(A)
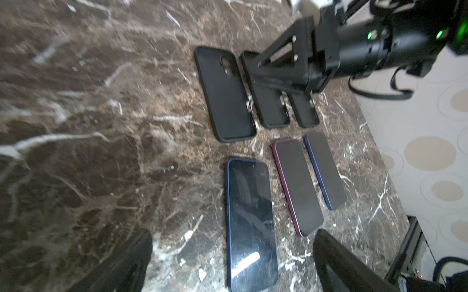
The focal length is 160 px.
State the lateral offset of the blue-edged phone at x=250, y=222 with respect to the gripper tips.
26 mm right.
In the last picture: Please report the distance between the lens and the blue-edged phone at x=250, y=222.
212 mm.
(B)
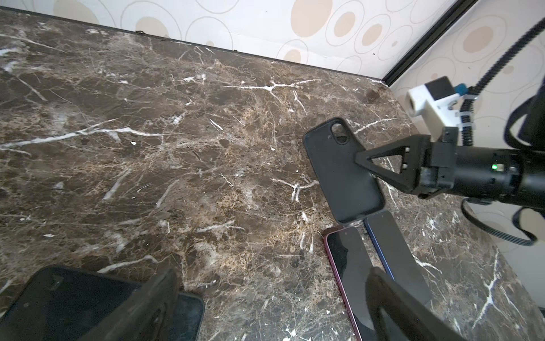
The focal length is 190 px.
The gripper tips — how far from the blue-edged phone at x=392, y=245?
330 mm.
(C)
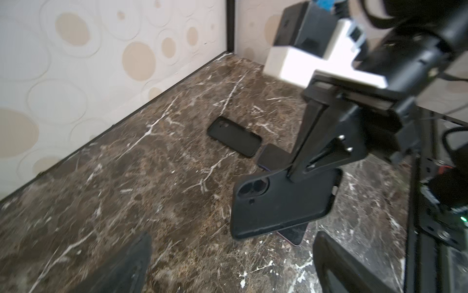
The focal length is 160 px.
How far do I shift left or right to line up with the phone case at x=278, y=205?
57 mm right.
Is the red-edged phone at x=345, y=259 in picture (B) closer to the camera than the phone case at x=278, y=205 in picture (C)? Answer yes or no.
No.
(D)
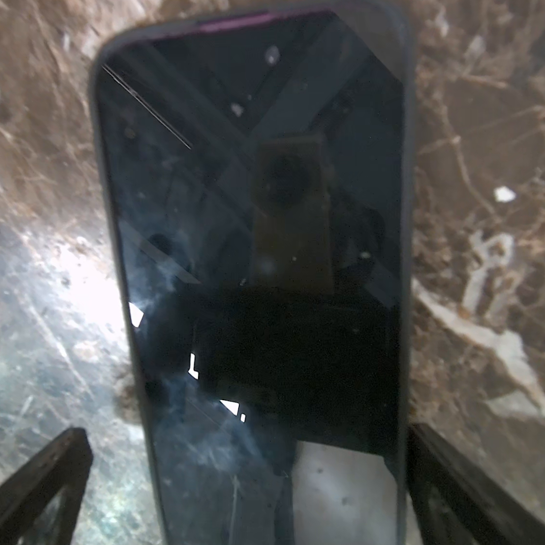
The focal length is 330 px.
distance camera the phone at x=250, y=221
89 mm.
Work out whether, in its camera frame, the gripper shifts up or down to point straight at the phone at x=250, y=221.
Up.
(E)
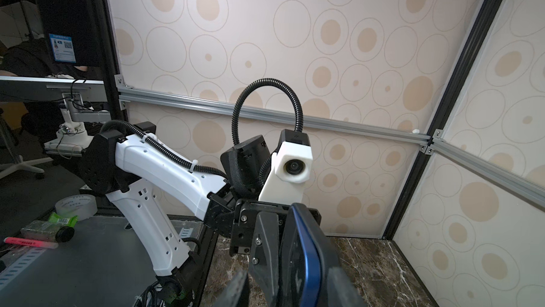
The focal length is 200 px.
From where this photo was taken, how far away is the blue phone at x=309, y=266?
98 mm.
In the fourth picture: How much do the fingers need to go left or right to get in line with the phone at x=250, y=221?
2 mm right.
